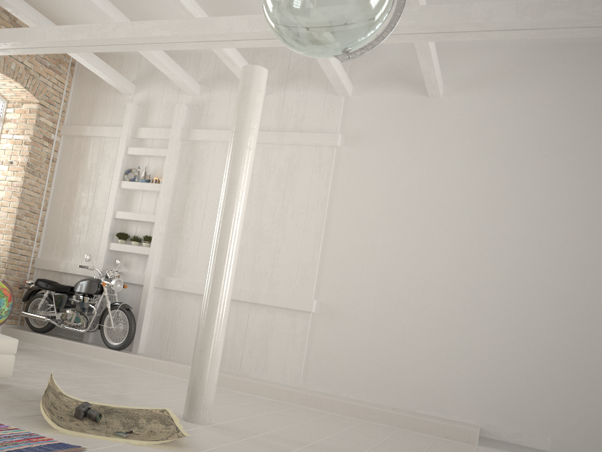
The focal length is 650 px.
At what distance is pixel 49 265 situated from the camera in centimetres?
980

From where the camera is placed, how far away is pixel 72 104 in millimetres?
10350

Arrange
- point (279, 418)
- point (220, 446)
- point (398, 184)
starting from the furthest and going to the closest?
1. point (398, 184)
2. point (279, 418)
3. point (220, 446)

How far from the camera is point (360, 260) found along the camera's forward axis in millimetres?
8573

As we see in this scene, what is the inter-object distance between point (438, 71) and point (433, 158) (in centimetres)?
108

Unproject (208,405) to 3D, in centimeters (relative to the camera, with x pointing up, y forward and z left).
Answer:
(-149, 529, 76)

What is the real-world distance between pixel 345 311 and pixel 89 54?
4986 millimetres

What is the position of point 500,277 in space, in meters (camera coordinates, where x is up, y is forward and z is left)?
(-0.61, 8.10, -2.30)

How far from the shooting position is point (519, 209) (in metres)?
8.19

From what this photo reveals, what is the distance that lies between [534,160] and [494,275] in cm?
144

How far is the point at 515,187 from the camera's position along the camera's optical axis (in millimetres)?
8251

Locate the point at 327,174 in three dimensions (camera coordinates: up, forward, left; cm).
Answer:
(68, 890, -33)

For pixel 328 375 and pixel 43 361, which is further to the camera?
pixel 328 375

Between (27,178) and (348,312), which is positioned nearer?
(348,312)

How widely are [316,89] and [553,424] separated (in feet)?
16.5

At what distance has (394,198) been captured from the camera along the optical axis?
8609 millimetres

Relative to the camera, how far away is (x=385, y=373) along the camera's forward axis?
323 inches

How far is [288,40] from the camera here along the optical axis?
7.99 feet

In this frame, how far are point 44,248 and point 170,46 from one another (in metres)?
4.98

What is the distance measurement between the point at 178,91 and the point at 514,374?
5997 mm

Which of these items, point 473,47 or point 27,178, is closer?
point 473,47

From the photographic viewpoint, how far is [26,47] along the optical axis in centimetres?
691

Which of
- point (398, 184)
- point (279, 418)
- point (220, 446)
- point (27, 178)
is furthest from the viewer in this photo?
point (27, 178)
